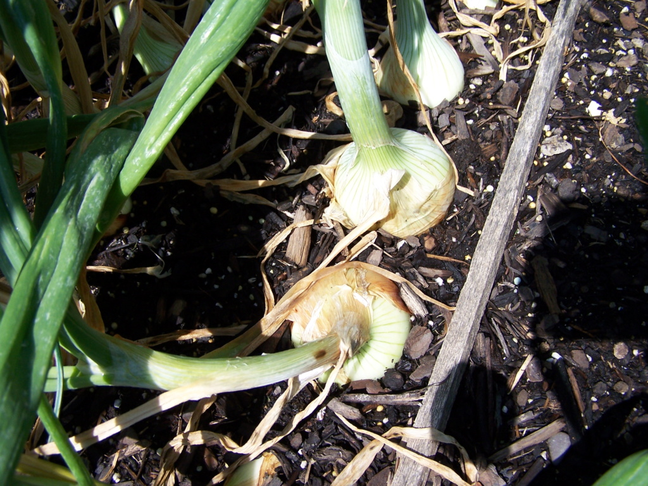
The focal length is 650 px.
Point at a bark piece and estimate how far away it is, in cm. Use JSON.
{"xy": [299, 239], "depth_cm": 47.5}
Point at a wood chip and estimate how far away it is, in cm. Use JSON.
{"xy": [529, 440], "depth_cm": 41.9}
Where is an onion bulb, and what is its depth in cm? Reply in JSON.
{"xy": [393, 181], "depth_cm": 42.2}
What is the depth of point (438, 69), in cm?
49.2
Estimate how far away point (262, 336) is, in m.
0.43
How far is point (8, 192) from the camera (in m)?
0.29
